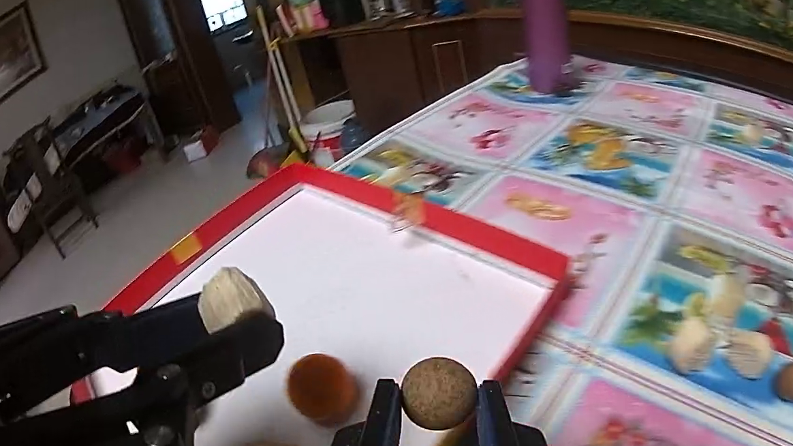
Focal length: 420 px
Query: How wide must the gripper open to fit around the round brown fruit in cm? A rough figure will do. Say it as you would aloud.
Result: Two centimetres.
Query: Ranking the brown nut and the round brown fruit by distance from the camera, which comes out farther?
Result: The brown nut.
